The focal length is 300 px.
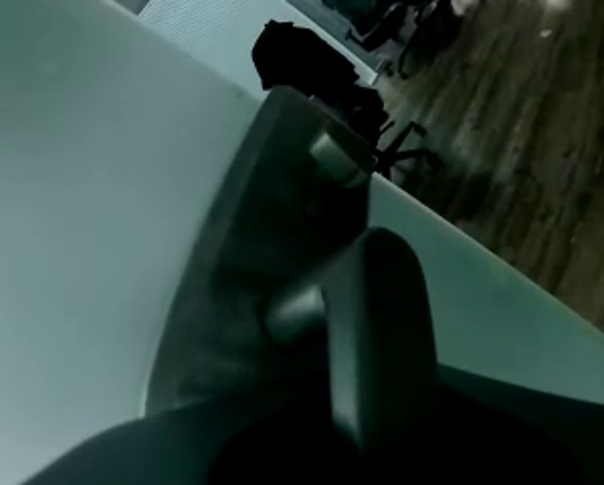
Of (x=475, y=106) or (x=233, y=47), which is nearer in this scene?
(x=475, y=106)

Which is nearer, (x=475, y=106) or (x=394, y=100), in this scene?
(x=475, y=106)

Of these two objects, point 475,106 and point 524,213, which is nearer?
point 524,213

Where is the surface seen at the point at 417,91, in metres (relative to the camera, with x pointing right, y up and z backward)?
(0.843, 1.166, -2.044)

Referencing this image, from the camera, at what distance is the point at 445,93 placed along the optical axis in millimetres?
1703

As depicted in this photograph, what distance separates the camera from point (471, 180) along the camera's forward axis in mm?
1264

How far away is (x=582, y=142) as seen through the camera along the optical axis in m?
0.782

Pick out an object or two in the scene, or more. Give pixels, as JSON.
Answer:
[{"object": "handle", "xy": [372, 314]}]

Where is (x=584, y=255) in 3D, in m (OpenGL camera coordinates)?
(0.879, -0.064, -0.700)

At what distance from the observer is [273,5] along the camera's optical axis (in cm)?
244.2

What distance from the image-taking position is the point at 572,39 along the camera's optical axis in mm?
892

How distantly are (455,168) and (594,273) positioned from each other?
2.953ft

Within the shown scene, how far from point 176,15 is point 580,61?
300.0 centimetres

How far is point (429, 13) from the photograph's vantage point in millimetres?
2067

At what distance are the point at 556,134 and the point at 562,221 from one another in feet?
1.329

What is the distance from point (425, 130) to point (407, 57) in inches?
41.72

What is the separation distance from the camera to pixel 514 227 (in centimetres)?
98.4

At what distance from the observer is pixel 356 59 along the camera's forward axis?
110.63 inches
